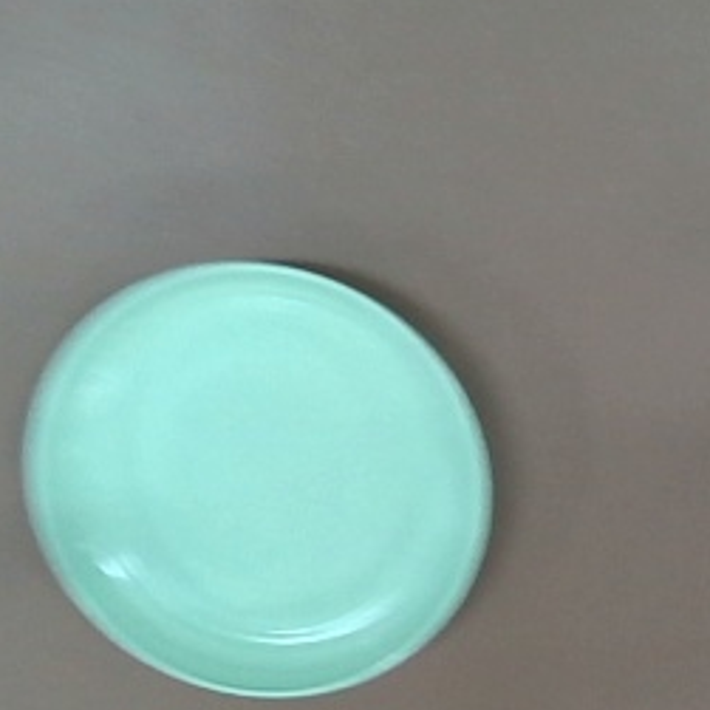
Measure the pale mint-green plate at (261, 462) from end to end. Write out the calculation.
Real size ≈ 20.1 cm
Opposite edges: (26, 480), (487, 480)
Size in the image = 487 - 26 = 461 px
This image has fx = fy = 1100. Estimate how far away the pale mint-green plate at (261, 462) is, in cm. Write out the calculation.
Distance = focal length · real size / size in the image = 1100 · 20.1 / 461 = 48.0 cm
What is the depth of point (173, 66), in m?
0.452
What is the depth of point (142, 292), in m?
0.452
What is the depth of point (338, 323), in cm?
47.6
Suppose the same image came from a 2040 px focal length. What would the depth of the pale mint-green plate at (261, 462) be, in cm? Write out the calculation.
Distance = focal length · real size / size in the image = 2040 · 20.1 / 461 = 88.9 cm
